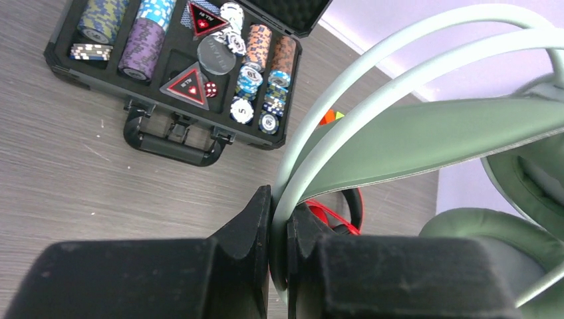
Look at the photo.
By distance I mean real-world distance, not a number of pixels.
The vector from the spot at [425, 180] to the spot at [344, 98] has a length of 379 mm.
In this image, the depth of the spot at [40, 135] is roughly 347 mm.
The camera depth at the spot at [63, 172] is 357 mm.
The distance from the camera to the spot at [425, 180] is 830 mm.
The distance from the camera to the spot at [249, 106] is 460 mm.
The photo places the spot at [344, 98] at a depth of 659 mm.
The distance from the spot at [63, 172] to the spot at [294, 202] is 374 mm.
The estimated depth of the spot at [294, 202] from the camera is 106 mm.
